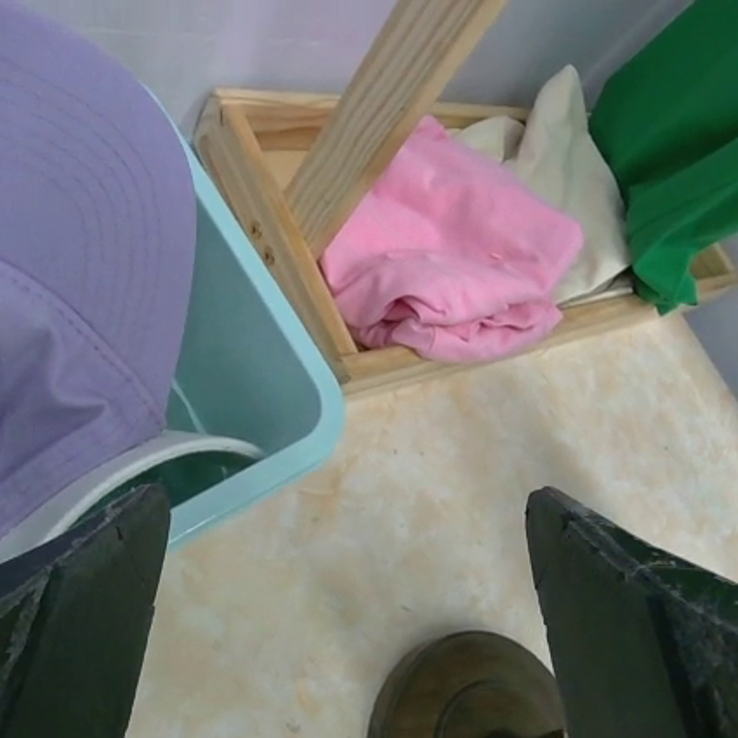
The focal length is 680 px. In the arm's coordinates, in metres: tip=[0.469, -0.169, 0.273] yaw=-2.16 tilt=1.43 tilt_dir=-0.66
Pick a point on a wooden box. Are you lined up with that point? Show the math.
Wooden box: at (332, 151)
Where the gripper would land if it went straight down: (143, 684)
Offset right in the image ≈ 0.045 m
Offset up in the image ≈ 0.292 m
Image right, in the arm's axes = (cos(yaw), sin(yaw)) = (cos(-2.16), sin(-2.16)) = (-0.556, -0.831)
Image up, in the arm's axes = (-sin(yaw), cos(yaw)) = (0.831, -0.556)
Move = offset right · image right + offset up · image up = 0.045 · (-0.556, -0.831) + 0.292 · (0.831, -0.556) = (0.218, -0.200) m
New position = tip + move = (0.469, -0.169) + (0.218, -0.200) = (0.687, -0.369) m
Distance to move = √(0.218² + (-0.200)²) = 0.296 m
Lined up (within 0.02 m)? 0.296 ≥ 0.02, so no
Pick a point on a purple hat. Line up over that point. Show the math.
Purple hat: at (16, 165)
Where the gripper would land if it went straight down: (143, 684)
Offset right in the image ≈ -0.094 m
Offset up in the image ≈ 0.112 m
Image right, in the arm's axes = (cos(yaw), sin(yaw)) = (cos(-2.16), sin(-2.16)) = (-0.556, -0.831)
Image up, in the arm's axes = (-sin(yaw), cos(yaw)) = (0.831, -0.556)
Move = offset right · image right + offset up · image up = -0.094 · (-0.556, -0.831) + 0.112 · (0.831, -0.556) = (0.145, 0.016) m
New position = tip + move = (0.469, -0.169) + (0.145, 0.016) = (0.614, -0.153) m
Distance to move = √(0.145² + 0.016²) = 0.146 m
Lined up before moving (within 0.02 m)? 0.146 ≥ 0.02, so no
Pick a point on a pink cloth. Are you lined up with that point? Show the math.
Pink cloth: at (445, 264)
Where the gripper would land if it went straight down: (143, 684)
Offset right in the image ≈ 0.144 m
Offset up in the image ≈ 0.268 m
Image right, in the arm's axes = (cos(yaw), sin(yaw)) = (cos(-2.16), sin(-2.16)) = (-0.556, -0.831)
Image up, in the arm's axes = (-sin(yaw), cos(yaw)) = (0.831, -0.556)
Move = offset right · image right + offset up · image up = 0.144 · (-0.556, -0.831) + 0.268 · (0.831, -0.556) = (0.143, -0.269) m
New position = tip + move = (0.469, -0.169) + (0.143, -0.269) = (0.612, -0.438) m
Distance to move = √(0.143² + (-0.269)²) = 0.305 m
Lined up (within 0.02 m)? 0.305 ≥ 0.02, so no
